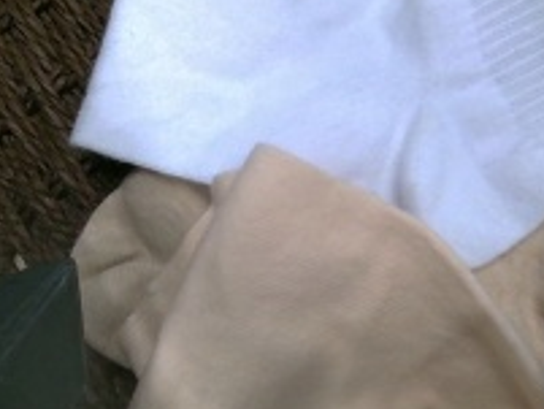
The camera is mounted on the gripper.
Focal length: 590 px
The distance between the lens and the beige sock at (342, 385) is 0.129 metres.
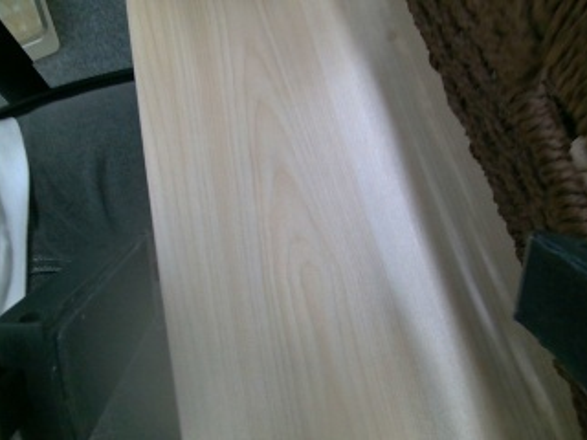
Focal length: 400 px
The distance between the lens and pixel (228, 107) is 0.223 metres.
